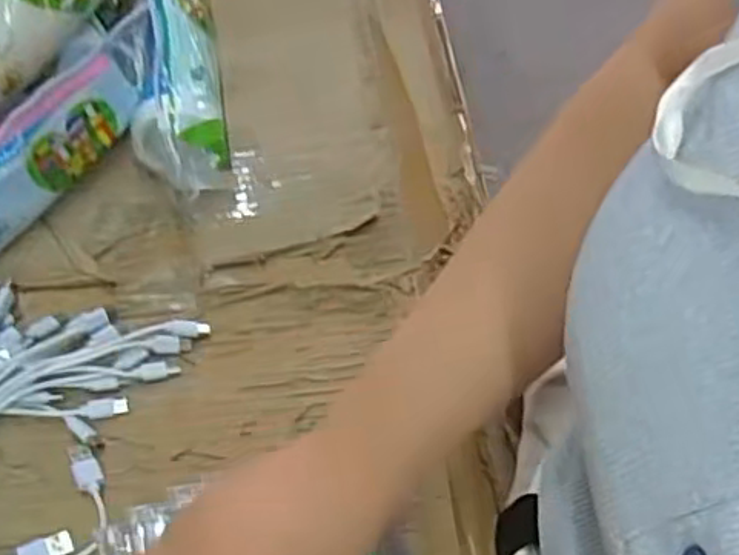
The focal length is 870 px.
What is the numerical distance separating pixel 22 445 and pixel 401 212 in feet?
0.854

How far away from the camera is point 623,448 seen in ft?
0.682

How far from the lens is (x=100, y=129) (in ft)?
1.777

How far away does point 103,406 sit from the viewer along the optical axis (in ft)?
1.552

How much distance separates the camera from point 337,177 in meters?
0.565

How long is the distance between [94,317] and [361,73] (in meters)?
0.246

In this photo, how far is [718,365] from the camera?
0.602 feet

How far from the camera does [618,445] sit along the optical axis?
0.210 meters

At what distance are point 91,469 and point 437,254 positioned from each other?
0.233m

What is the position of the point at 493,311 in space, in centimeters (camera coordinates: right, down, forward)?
(5.2, 1.6, 37.0)

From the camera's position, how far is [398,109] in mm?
595

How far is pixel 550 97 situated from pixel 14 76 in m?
1.124

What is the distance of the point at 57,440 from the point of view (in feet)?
1.518

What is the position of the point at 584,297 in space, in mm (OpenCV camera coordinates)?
(56, 6, 233)

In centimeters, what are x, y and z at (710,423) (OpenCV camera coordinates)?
(7.1, 3.1, 18.3)

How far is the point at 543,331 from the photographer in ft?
1.185

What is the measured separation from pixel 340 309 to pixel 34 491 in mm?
198
